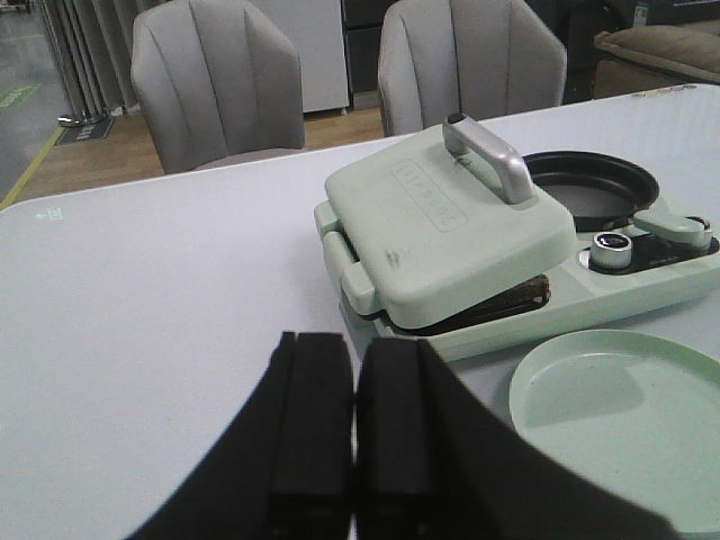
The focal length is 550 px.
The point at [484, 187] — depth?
0.492 m, roughly.
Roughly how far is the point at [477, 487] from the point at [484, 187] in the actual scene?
I'd say 0.445 m.
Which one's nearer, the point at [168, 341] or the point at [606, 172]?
Closer: the point at [168, 341]
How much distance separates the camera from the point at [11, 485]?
It's roughly 0.421 m from the lens.
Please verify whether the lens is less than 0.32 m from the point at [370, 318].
no
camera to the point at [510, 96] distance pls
The camera is 1.441 m from the point at [510, 96].
